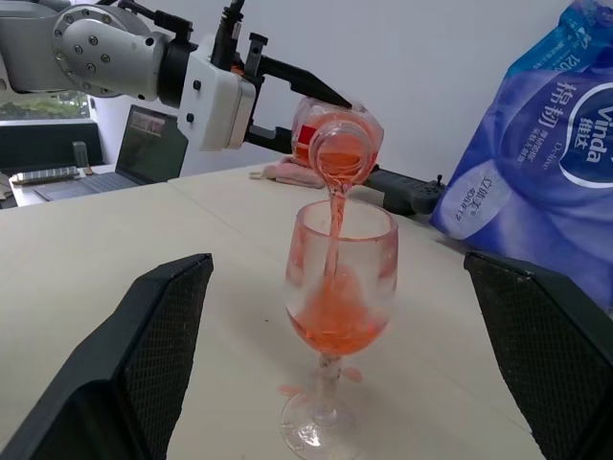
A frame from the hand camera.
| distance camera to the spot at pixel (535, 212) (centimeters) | 49.5 |
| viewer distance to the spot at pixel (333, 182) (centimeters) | 25.8 |
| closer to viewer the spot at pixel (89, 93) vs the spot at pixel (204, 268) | spot at pixel (204, 268) |
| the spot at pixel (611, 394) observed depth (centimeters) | 5.8 |
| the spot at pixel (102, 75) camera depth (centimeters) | 26.0 |
